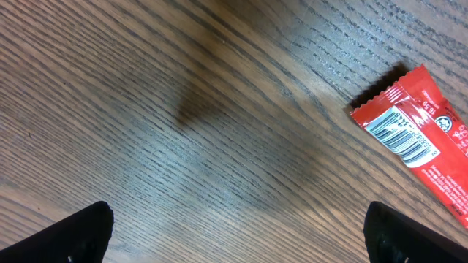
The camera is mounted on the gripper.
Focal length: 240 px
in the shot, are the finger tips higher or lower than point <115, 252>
higher
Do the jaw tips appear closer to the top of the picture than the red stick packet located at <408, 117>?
no
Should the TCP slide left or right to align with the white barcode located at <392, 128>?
right
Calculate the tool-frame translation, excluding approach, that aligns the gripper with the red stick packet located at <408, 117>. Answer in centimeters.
7.9cm to the right and 3.2cm up
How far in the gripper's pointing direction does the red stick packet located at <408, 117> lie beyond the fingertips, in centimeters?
approx. 2.8cm
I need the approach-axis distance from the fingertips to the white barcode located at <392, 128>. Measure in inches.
approx. 1.1in
